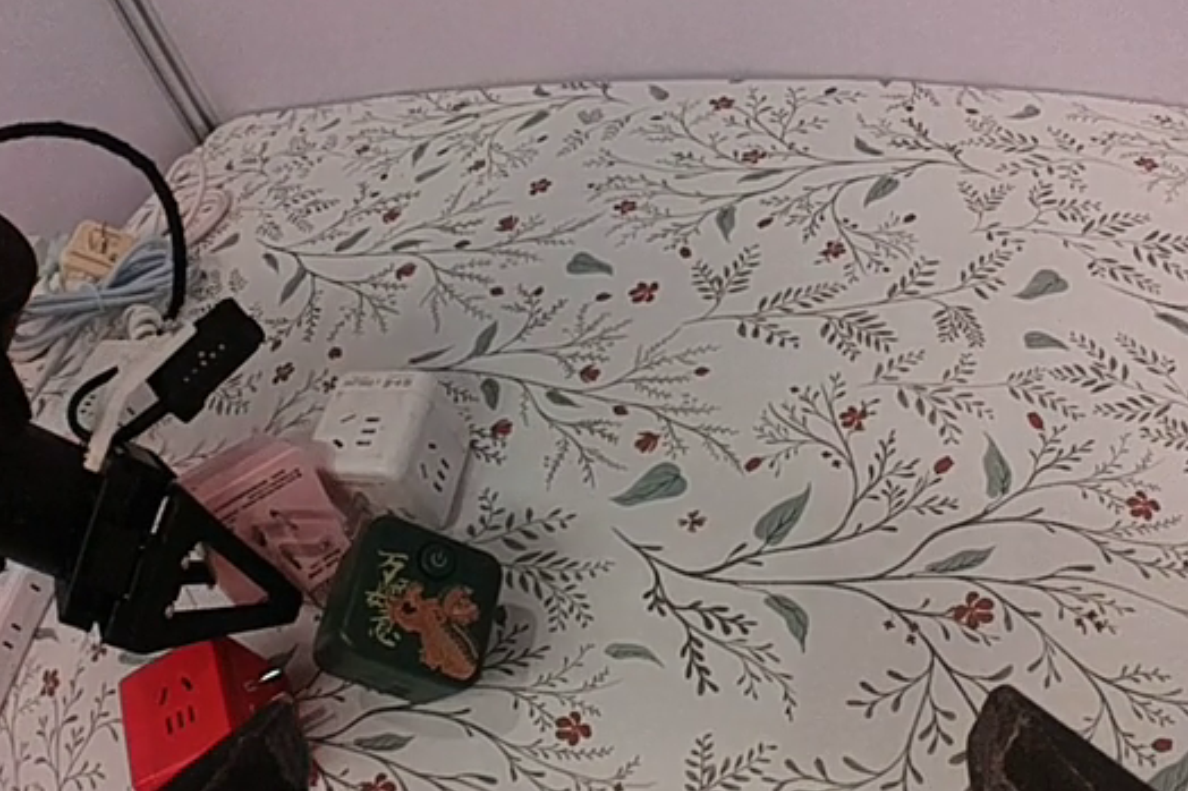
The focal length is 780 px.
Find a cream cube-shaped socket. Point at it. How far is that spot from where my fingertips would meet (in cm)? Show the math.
Where the fingertips would meet: pixel (636, 750), depth: about 9.3 cm
Cream cube-shaped socket: pixel (391, 434), depth: about 32.6 cm
Ahead = object depth - fingertip depth = 32.6 - 9.3 = 23.3 cm
Right of the fingertips: about -10.4 cm
Down from the fingertips: about -1.7 cm
Total distance = sqrt(ahead^2 + right^2 + down^2) = sqrt(23.3^2 + (-10.4)^2 + (-1.7)^2) = 25.6 cm
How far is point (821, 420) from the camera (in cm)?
34.5
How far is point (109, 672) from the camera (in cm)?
33.7
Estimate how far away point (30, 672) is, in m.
0.35
